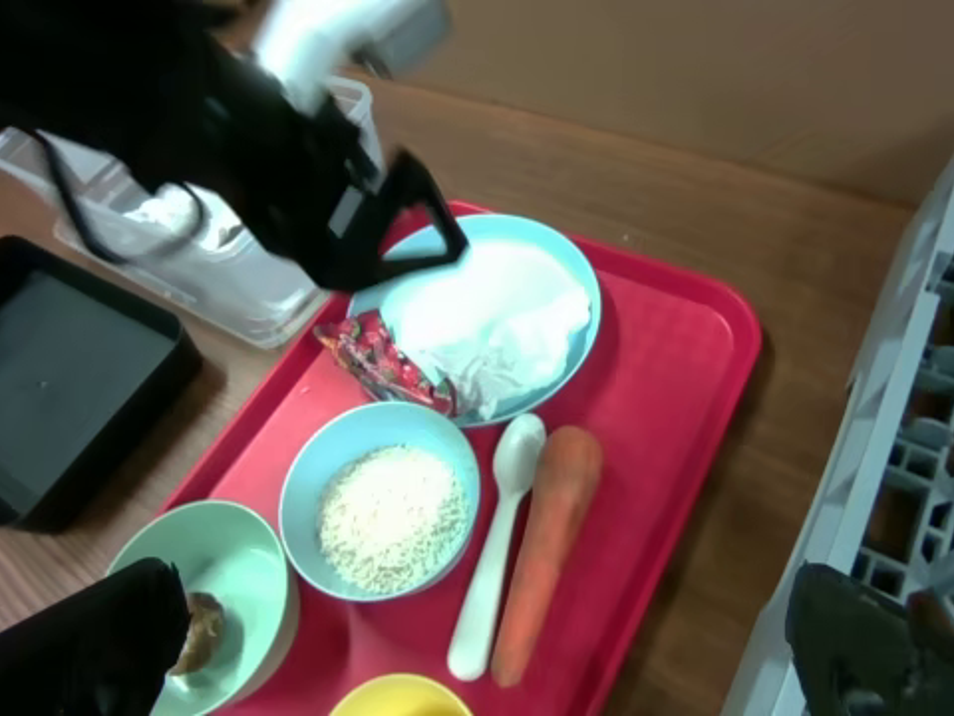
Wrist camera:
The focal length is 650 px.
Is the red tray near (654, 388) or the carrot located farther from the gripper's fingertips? the red tray
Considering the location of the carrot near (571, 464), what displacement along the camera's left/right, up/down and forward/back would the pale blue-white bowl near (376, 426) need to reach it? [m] right: 0.12 metres, down: 0.02 metres, back: 0.04 metres
